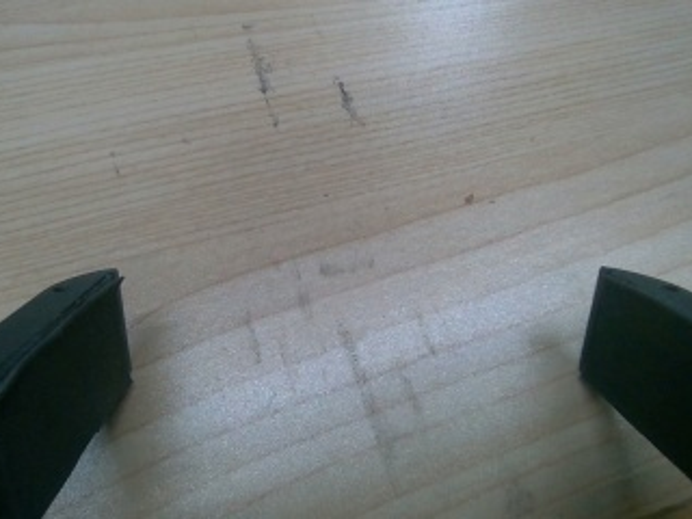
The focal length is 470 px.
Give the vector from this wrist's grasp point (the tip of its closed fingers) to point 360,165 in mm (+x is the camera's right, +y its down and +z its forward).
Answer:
(4, -32, 8)

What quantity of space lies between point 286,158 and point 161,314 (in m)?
0.050

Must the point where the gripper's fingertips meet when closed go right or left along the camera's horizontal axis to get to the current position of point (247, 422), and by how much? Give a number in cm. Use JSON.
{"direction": "left", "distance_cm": 1.9}

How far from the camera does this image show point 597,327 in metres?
0.085

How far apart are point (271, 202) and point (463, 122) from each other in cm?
5.7

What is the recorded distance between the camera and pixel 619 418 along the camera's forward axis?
0.324ft

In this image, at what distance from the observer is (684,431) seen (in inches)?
2.77

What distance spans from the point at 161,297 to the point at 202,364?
0.061ft

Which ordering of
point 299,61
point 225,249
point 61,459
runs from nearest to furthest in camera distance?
1. point 61,459
2. point 225,249
3. point 299,61

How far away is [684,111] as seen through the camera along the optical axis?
5.40 inches

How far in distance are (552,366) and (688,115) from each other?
87 mm

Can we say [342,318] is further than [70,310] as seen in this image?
Yes

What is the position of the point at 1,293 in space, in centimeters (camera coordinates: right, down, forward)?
(-7.9, 0.8, 10.0)

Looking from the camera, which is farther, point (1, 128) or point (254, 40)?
point (254, 40)

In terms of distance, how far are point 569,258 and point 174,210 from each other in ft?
0.312

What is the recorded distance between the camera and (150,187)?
115 mm

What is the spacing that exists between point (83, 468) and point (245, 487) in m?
0.032

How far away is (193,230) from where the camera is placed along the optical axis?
4.34 inches

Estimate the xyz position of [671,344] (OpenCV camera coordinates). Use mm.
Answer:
(46, 12, 70)

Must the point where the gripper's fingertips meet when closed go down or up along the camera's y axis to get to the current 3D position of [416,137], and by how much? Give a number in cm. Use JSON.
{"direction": "up", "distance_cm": 4.0}

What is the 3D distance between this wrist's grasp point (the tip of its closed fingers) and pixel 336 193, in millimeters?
24

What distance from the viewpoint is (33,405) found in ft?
0.192

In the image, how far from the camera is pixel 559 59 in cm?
14.3

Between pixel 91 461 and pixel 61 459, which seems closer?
pixel 61 459

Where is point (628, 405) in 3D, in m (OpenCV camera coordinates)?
(0.046, 0.024, 0.081)

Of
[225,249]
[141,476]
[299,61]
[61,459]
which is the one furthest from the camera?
[299,61]

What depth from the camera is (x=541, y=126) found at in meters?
0.132
